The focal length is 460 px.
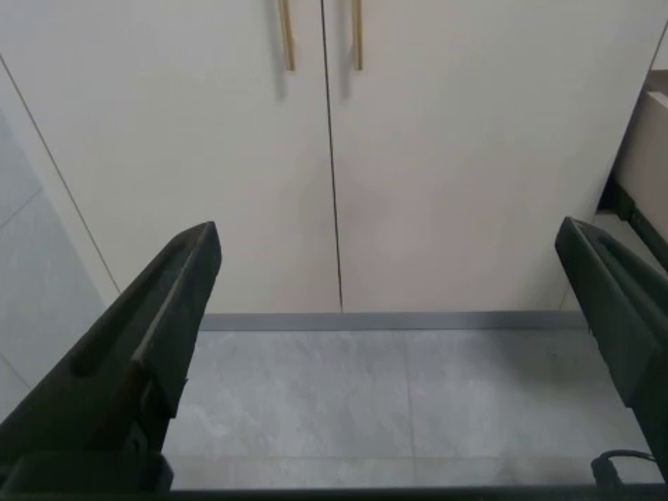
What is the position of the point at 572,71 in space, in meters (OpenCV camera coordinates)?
(0.307, -0.230, 0.561)

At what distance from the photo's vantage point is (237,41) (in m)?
0.56

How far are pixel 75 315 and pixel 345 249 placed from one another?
478 mm

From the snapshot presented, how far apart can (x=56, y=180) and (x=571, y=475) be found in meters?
0.95

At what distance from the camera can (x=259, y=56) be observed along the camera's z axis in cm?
57.2

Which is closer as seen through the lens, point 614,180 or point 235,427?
point 614,180

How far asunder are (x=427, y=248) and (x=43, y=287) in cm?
61.6

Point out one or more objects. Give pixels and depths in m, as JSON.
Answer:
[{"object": "cabinet doors", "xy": [330, 139], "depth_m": 0.644}]

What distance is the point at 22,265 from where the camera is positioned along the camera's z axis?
26.63 inches

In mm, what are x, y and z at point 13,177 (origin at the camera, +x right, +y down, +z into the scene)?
(-455, -104, 658)

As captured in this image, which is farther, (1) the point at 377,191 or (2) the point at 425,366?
(2) the point at 425,366

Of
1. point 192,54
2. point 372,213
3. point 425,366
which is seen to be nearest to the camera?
point 192,54

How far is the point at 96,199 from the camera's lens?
2.383ft

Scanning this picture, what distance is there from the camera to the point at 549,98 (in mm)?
585

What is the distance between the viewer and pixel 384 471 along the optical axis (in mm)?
749

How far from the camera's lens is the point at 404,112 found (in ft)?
2.00

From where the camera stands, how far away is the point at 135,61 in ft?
1.92

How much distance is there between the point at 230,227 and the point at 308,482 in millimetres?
439
